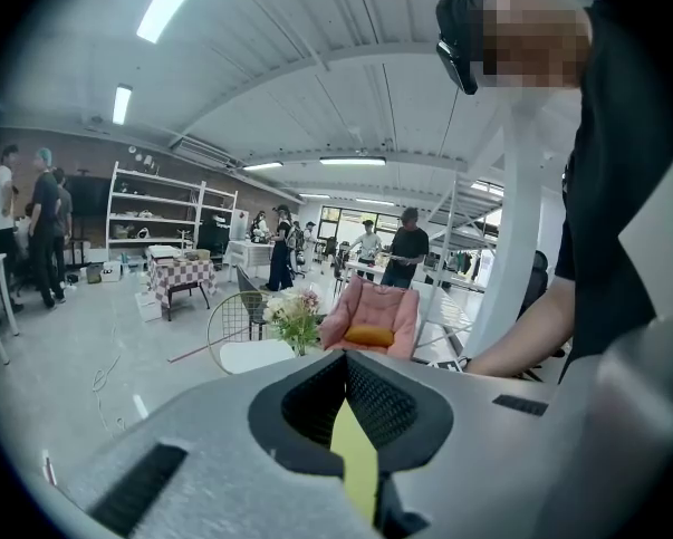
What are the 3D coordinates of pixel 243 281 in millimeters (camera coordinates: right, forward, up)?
(-703, 1189, -94)

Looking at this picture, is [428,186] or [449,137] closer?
[449,137]

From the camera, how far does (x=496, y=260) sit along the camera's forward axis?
3.452ft

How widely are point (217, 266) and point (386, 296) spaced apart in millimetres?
4049

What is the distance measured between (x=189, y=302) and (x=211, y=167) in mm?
3585

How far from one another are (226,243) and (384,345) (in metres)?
4.42

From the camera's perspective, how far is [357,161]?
253.9 cm

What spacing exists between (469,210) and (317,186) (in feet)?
13.90

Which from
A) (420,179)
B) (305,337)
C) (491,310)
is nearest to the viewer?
(305,337)

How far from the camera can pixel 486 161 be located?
1577mm

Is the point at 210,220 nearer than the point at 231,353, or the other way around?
the point at 231,353

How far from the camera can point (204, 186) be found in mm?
3204

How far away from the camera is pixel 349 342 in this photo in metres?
1.23

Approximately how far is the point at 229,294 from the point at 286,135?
3071 mm

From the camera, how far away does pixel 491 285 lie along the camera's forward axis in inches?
41.61

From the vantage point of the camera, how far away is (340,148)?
285.8 cm

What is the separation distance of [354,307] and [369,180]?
12.642 feet

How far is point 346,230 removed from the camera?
4.81 metres

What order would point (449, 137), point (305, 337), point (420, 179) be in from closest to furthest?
1. point (305, 337)
2. point (449, 137)
3. point (420, 179)

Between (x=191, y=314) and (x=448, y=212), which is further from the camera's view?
(x=448, y=212)

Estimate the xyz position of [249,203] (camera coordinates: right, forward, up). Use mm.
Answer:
(-2735, 4751, 2051)

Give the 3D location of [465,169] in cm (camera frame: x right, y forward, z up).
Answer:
(215.1, 210.9, 168.6)

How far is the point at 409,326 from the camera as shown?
117.9 cm
